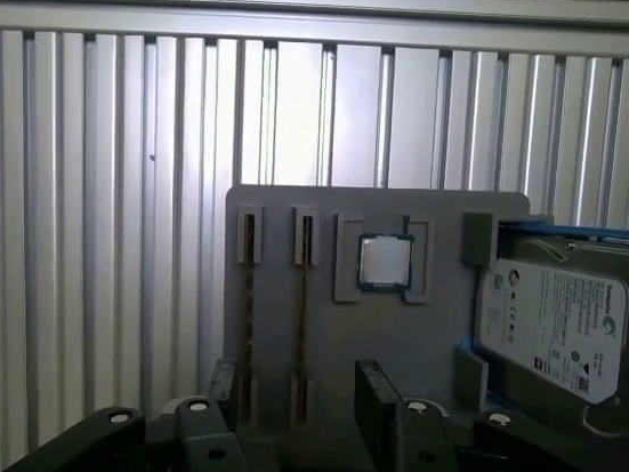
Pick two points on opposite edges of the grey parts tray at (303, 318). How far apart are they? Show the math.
Physical size ≈ 16.8 cm
Edge pixels: (225, 329), (469, 333)
Apparent size = √((469 − 225)² + (333 − 329)²) = 244 px
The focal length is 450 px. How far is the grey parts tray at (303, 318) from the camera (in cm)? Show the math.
Depth = focal length × physical size / apparent size = 450 × 16.8 / 244 = 31.0 cm
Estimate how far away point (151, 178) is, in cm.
30.4
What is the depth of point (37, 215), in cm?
30.4
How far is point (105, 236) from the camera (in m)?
0.306
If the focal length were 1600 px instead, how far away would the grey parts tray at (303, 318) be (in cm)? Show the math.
Depth = focal length × physical size / apparent size = 1600 × 16.8 / 244 = 110.2 cm
